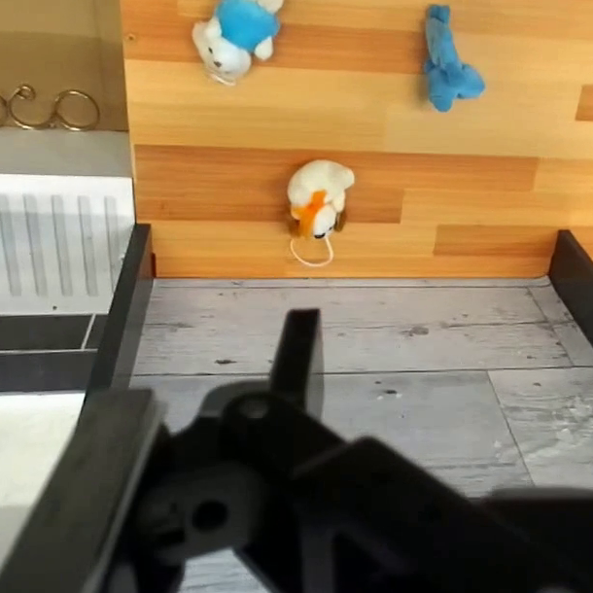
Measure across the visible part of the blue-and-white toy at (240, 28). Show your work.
Actual span ≈ 4.5 cm
Edges: (217, 6), (270, 57)
Apparent span = √((270 − 217)² + (57 − 6)²) = 74 px
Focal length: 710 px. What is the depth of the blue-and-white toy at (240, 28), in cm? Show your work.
Depth = focal length × actual span ÷ apparent span = 710 × 4.5 ÷ 74 = 43.2 cm
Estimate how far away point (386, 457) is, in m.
0.094
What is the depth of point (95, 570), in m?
0.079
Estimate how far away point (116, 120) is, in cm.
61.2
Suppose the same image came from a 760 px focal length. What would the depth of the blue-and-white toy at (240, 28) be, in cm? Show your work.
Depth = focal length × actual span ÷ apparent span = 760 × 4.5 ÷ 74 = 46.2 cm
